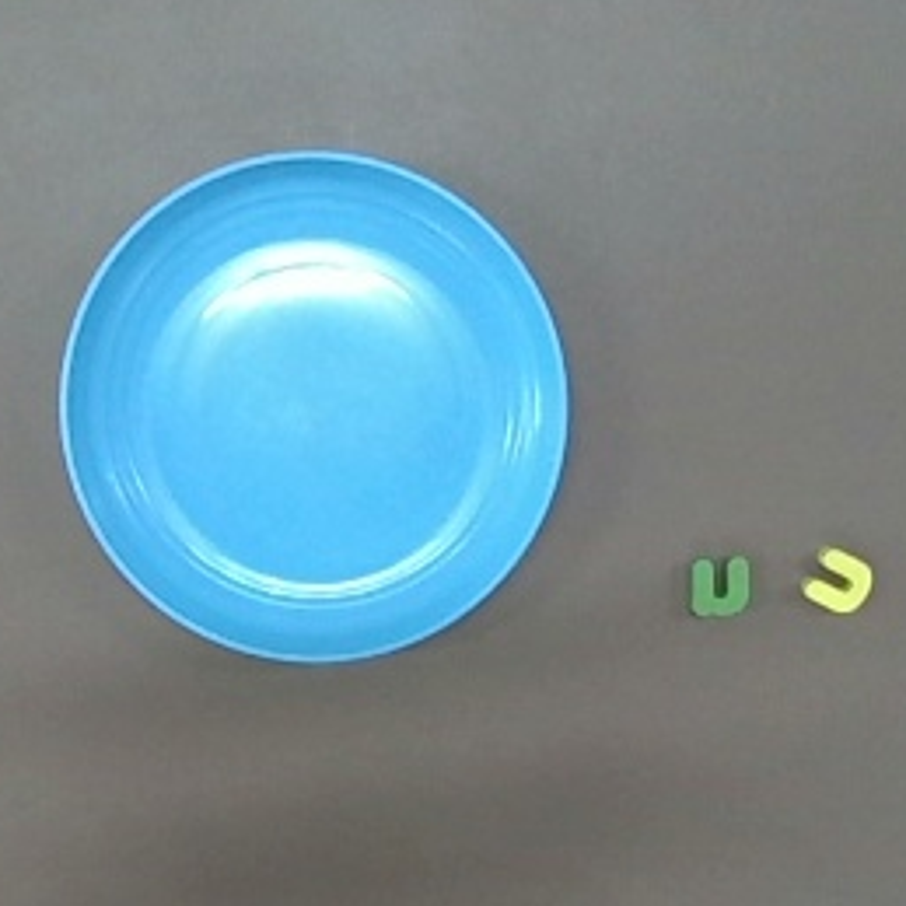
[request] Confirm or deny: the blue plate is wider than 0.11 meters.
A) No B) Yes
[reply] B
